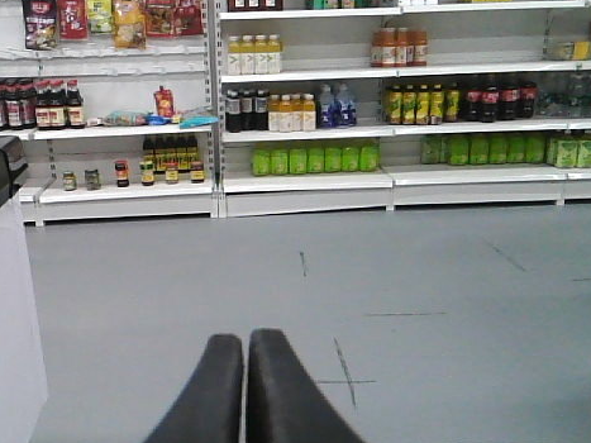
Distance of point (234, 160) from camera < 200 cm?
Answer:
nope
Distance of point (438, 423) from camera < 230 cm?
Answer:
yep
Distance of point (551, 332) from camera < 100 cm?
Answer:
nope
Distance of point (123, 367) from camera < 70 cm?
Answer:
nope
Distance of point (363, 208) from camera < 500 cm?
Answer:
yep
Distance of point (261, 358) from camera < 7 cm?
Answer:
nope
